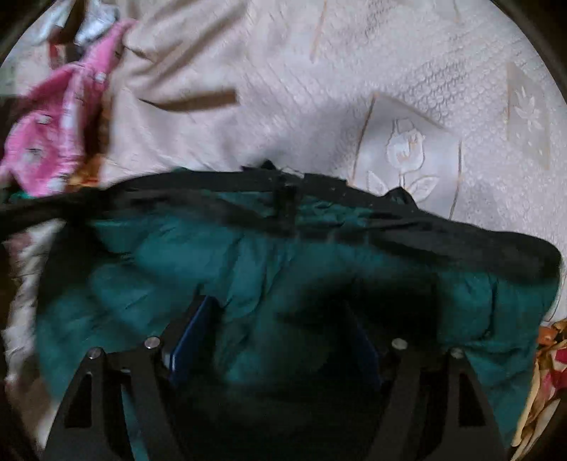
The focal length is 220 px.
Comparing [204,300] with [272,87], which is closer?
[204,300]

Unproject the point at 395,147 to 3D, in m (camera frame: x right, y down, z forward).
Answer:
(0.115, -0.090, 0.168)

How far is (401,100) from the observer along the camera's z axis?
142mm

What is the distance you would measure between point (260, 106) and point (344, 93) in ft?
0.276

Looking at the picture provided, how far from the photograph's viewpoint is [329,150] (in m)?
0.178

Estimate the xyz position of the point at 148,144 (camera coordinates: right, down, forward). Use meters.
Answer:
(-0.197, -0.154, 0.274)

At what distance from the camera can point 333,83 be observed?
0.151 m

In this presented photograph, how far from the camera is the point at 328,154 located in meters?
0.180

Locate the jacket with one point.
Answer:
(284, 270)

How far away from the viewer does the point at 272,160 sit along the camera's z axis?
20.1 cm

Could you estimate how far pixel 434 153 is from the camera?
6.11 inches

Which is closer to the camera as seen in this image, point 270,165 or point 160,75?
point 270,165

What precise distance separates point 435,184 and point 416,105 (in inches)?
3.06

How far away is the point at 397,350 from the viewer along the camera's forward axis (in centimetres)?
6.3

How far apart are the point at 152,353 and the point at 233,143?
22.9 centimetres

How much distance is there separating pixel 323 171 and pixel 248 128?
0.301 feet

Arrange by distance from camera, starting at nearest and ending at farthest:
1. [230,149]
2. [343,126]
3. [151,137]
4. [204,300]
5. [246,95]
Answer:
[204,300]
[343,126]
[246,95]
[230,149]
[151,137]

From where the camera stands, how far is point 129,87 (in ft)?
0.856
